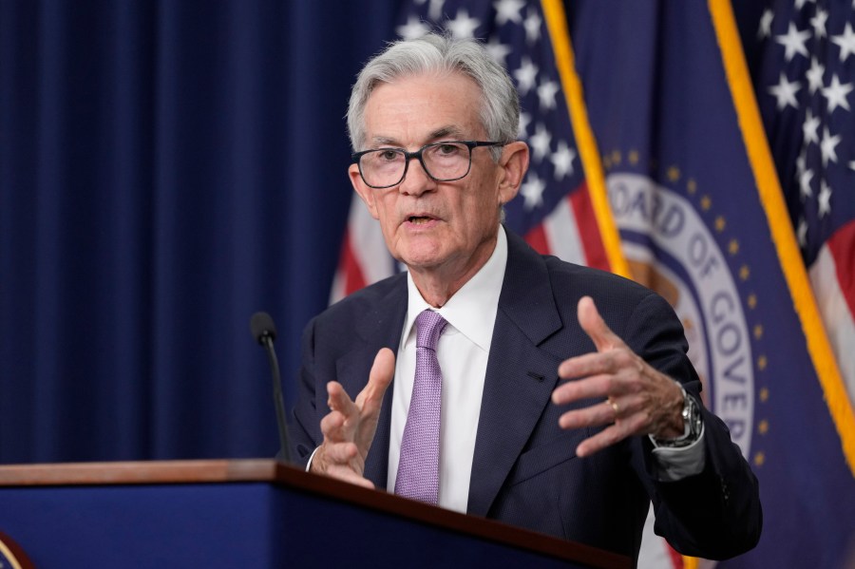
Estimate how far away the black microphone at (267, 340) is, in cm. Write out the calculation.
Edges: (256, 312), (290, 459)
True span across the view ≈ 22.5 cm
Span in pixels = sqrt((290 - 256)^2 + (459 - 312)^2) = 151 px
Focal length ≈ 2220 px
Depth = focal length * true span / span in pixels = 2220 * 22.5 / 151 = 330.8 cm
